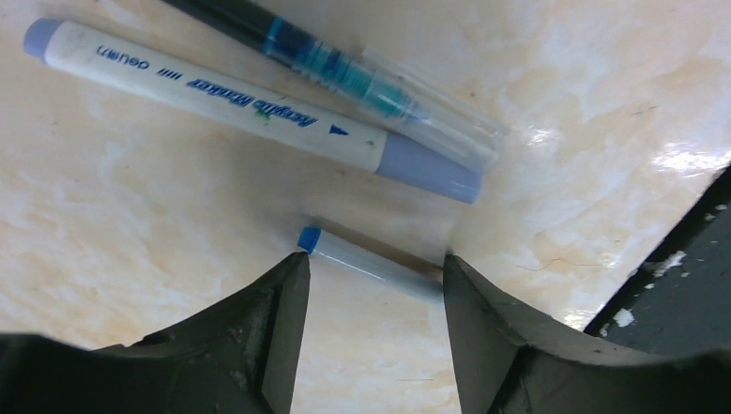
Query: Which sits in front relative to the camera, pixel (555, 239) or pixel (712, 118)?
Result: Pixel (712, 118), by the look of it.
Query: How far is pixel (277, 230) beyond pixel (225, 55) as seen from the camera? Use inches.
Result: 1.6 inches more distance.
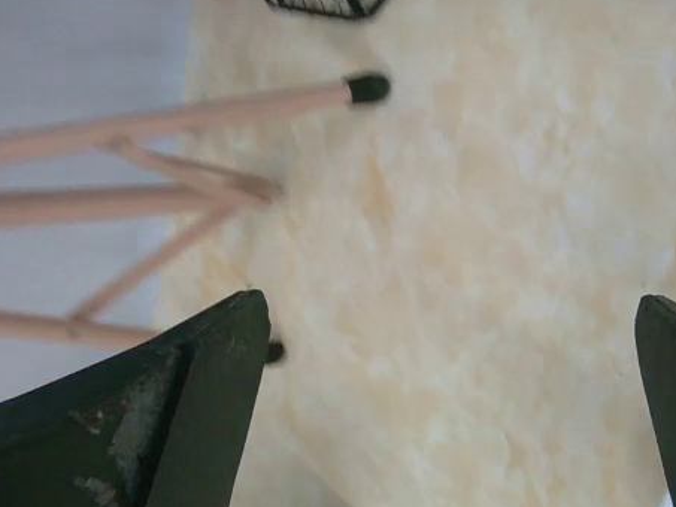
Query: Which sits in front relative to the camera, pixel (472, 96) or pixel (299, 500)?
Result: Pixel (472, 96), by the look of it.
Query: How far is pixel (336, 206) beyond pixel (47, 428) as seen from the camera? Use inches.
Result: 14.2 inches more distance.
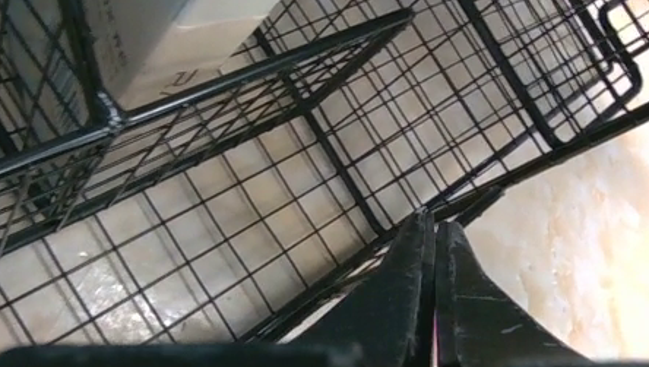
Query: Which sits in front relative to the camera, pixel (392, 221) or pixel (430, 310)?
Result: Pixel (430, 310), by the look of it.
